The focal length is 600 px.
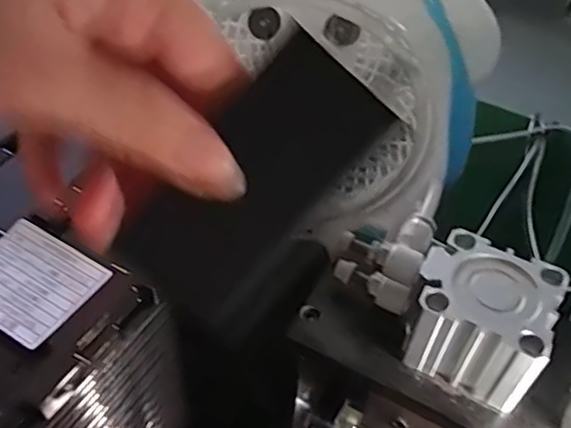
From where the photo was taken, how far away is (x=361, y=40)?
0.391 meters

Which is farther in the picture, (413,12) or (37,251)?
(413,12)

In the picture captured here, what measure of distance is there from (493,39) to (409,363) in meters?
0.248

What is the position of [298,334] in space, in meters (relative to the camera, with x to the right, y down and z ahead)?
(0.005, 0.050, 0.247)

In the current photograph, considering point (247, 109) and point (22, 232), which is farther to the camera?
point (22, 232)

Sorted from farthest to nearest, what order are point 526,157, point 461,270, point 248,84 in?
point 526,157 > point 461,270 > point 248,84

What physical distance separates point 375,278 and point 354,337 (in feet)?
0.085

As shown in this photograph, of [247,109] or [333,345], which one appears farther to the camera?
[333,345]

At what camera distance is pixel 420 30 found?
1.290ft

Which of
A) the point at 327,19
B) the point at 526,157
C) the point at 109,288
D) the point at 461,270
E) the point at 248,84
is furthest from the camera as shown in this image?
the point at 526,157

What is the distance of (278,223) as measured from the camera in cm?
17.5

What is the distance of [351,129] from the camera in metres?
0.170

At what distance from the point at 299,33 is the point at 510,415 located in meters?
0.165

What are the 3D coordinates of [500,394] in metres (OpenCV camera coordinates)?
(0.080, 0.067, 0.225)

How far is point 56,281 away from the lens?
0.916 ft

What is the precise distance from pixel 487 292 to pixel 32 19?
0.176 metres

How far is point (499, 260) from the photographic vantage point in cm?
23.3

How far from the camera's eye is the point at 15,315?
26.5 cm

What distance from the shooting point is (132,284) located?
277mm

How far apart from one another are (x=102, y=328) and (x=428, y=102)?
26.5 cm

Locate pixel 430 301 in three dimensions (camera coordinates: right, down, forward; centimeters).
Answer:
(5.2, 3.1, 21.7)

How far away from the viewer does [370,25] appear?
38.8cm

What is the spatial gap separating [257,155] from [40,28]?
0.213 ft
